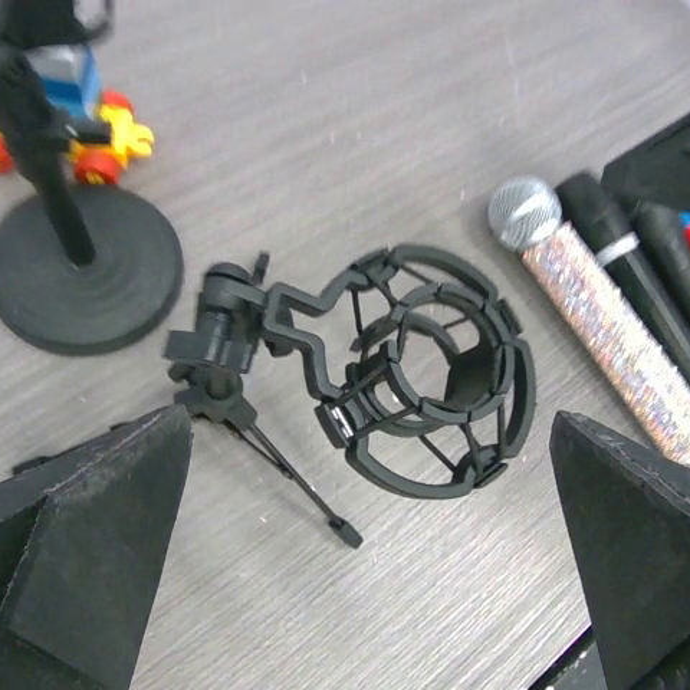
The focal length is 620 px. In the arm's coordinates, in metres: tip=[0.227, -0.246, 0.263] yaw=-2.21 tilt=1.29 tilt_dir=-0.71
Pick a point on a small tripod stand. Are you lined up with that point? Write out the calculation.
Small tripod stand: at (224, 338)
Where the gripper would land if it went straight down: (272, 538)
Gap right in the picture ≈ -0.036 m
Gap up in the picture ≈ 0.038 m
Picture right, in the arm's axes = (cos(yaw), sin(yaw)) = (cos(-2.21), sin(-2.21)) = (-0.597, -0.803)
Picture up, in the arm's axes = (-sin(yaw), cos(yaw)) = (0.803, -0.597)
Move = gap right · picture right + gap up · picture up = -0.036 · (-0.597, -0.803) + 0.038 · (0.803, -0.597) = (0.052, 0.006) m
Goal = tip + move = (0.227, -0.246) + (0.052, 0.006) = (0.279, -0.240) m
Length of the move = √(0.052² + 0.006²) = 0.052 m
Lined up (within 0.02 m)? 0.052 ≥ 0.02, so no
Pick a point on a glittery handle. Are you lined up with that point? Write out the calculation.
Glittery handle: at (575, 283)
Where the gripper would land if it went straight down: (272, 538)
Gap right in the picture ≈ 0.194 m
Gap up in the picture ≈ 0.172 m
Picture right, in the arm's axes = (cos(yaw), sin(yaw)) = (cos(-2.21), sin(-2.21)) = (-0.597, -0.803)
Picture up, in the arm's axes = (-sin(yaw), cos(yaw)) = (0.803, -0.597)
Move = gap right · picture right + gap up · picture up = 0.194 · (-0.597, -0.803) + 0.172 · (0.803, -0.597) = (0.022, -0.258) m
Goal = tip + move = (0.227, -0.246) + (0.022, -0.258) = (0.249, -0.504) m
Length of the move = √(0.022² + (-0.258)²) = 0.259 m
Lined up (within 0.02 m)? 0.259 ≥ 0.02, so no
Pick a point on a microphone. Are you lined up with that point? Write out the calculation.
Microphone: at (597, 219)
Where the gripper would land if it went straight down: (272, 538)
Gap right in the picture ≈ 0.215 m
Gap up in the picture ≈ 0.224 m
Picture right, in the arm's axes = (cos(yaw), sin(yaw)) = (cos(-2.21), sin(-2.21)) = (-0.597, -0.803)
Picture up, in the arm's axes = (-sin(yaw), cos(yaw)) = (0.803, -0.597)
Move = gap right · picture right + gap up · picture up = 0.215 · (-0.597, -0.803) + 0.224 · (0.803, -0.597) = (0.052, -0.306) m
Goal = tip + move = (0.227, -0.246) + (0.052, -0.306) = (0.279, -0.552) m
Length of the move = √(0.052² + (-0.306)²) = 0.310 m
Lined up (within 0.02 m)? 0.310 ≥ 0.02, so no
